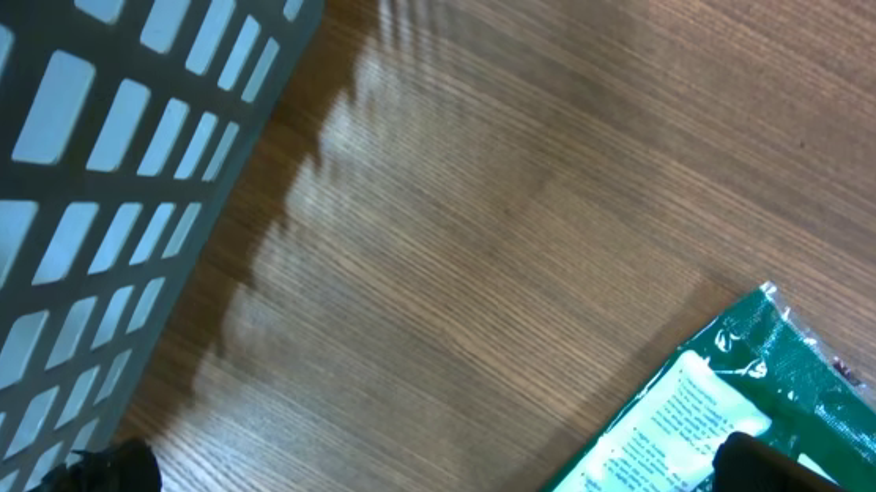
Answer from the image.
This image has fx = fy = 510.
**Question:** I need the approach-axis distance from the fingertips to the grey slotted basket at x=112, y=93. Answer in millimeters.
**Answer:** Approx. 78 millimetres

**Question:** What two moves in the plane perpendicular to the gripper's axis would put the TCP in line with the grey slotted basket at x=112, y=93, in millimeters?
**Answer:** Left by 93 millimetres and up by 58 millimetres

